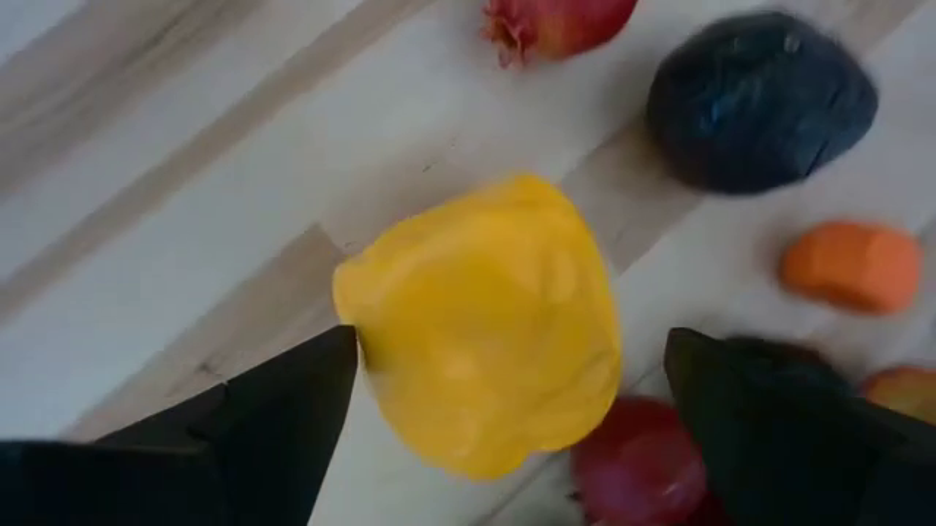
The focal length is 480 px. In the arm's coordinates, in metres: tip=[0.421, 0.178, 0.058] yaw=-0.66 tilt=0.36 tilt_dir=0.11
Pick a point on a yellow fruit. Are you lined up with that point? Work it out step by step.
Yellow fruit: pixel (483, 329)
Where the gripper would land: (514, 346)
Offset right in the picture ≈ -0.007 m
Offset up in the picture ≈ 0.004 m
Picture right, in the arm's axes = (cos(yaw), sin(yaw)) = (cos(-0.66), sin(-0.66)) = (0.790, -0.613)
Picture up, in the arm's axes = (-sin(yaw), cos(yaw)) = (0.613, 0.790)
Move = offset right * picture right + offset up * picture up = -0.007 * (0.790, -0.613) + 0.004 * (0.613, 0.790) = (-0.003, 0.007) m
New position = tip + move = (0.421, 0.178) + (-0.003, 0.007) = (0.418, 0.185) m
Distance to move = sqrt((-0.003)^2 + 0.007^2) = 0.008 m
Lined up (within 0.02 m)? 0.008 < 0.02, so yes
